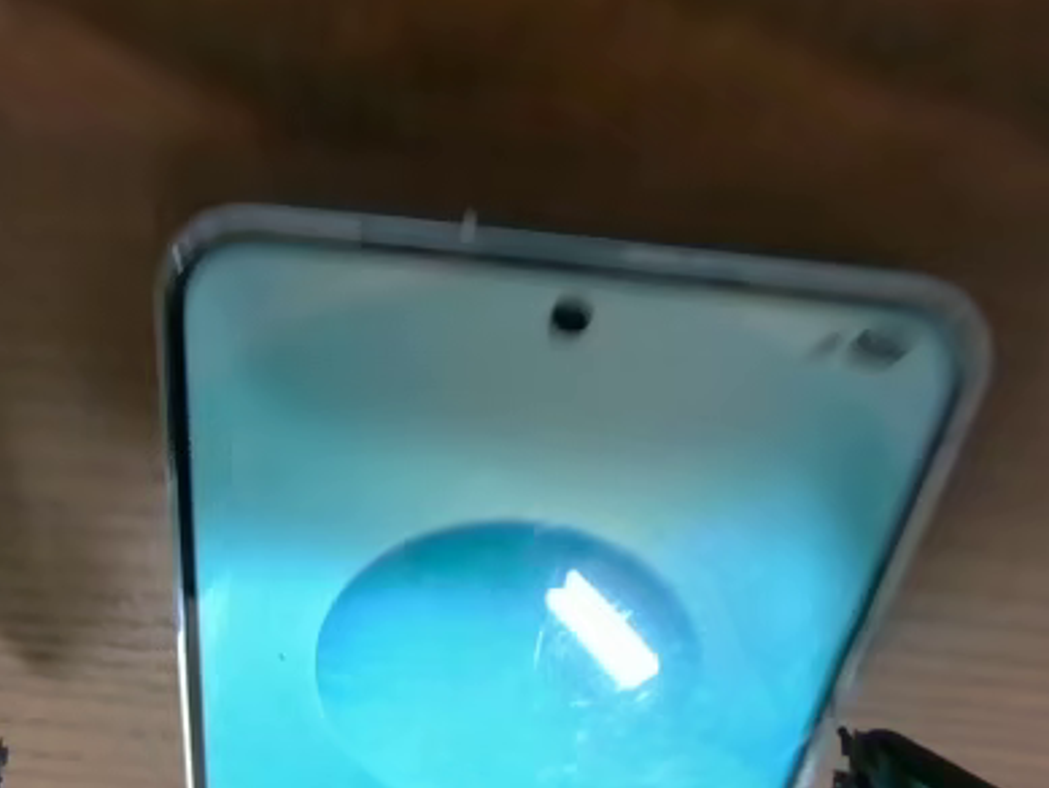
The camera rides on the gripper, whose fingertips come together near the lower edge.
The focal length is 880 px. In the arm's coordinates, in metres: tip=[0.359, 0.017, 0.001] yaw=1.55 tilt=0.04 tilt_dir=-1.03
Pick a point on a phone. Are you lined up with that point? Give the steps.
Phone: pixel (554, 632)
Where the gripper would land: (405, 726)
Gap right in the picture ≈ 0.016 m
Gap up in the picture ≈ 0.014 m
Picture right, in the arm's axes = (cos(yaw), sin(yaw)) = (cos(1.55), sin(1.55)) = (0.021, 1.000)
Picture up, in the arm's axes = (-sin(yaw), cos(yaw)) = (-1.000, 0.021)
Move = gap right × picture right + gap up × picture up = 0.016 × (0.021, 1.000) + 0.014 × (-1.000, 0.021) = (-0.014, 0.016) m
Target = tip + move = (0.359, 0.017) + (-0.014, 0.016) = (0.345, 0.033) m
Distance to move = √((-0.014)² + 0.016²) = 0.021 m
Lined up (within 0.02 m)? 0.021 ≥ 0.02, so no
